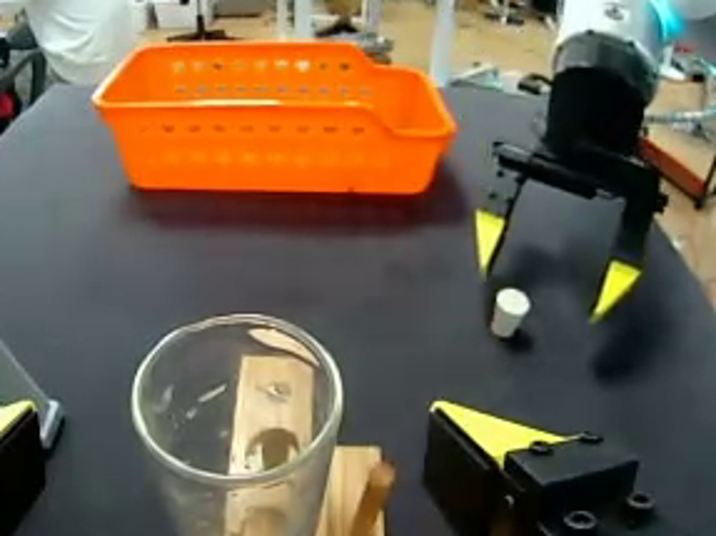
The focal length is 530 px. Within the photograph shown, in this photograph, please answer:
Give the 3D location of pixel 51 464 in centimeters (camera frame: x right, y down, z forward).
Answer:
(-15.6, 11.1, 23.5)

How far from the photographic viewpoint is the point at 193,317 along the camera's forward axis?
0.33 m

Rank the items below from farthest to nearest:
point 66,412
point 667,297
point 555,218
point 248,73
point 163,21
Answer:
point 163,21 > point 248,73 > point 555,218 > point 667,297 > point 66,412

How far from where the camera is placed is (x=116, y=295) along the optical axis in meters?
0.33

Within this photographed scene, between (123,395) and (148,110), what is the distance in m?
0.22

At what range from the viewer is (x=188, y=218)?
1.325 feet

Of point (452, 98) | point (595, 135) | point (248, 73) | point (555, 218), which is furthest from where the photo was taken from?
point (452, 98)

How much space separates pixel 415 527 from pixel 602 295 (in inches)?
6.74

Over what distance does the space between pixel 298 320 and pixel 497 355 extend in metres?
0.13

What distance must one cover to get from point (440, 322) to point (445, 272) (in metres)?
0.05

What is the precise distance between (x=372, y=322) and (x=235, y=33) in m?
3.26

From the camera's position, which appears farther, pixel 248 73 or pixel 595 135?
pixel 248 73

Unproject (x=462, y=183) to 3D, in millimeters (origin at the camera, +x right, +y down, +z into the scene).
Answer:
(99, -76, 482)

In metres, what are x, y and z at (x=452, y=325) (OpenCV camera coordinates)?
(0.064, 0.038, 0.350)

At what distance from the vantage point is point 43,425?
9.26 inches

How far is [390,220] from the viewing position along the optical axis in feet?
1.40

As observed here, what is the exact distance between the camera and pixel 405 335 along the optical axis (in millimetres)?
339

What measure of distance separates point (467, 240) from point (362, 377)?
161mm

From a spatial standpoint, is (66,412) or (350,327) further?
(350,327)

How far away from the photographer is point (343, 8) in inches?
139.68

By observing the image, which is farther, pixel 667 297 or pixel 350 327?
pixel 667 297

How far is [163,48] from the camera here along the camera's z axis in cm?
46.8

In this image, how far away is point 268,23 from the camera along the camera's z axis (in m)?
3.32
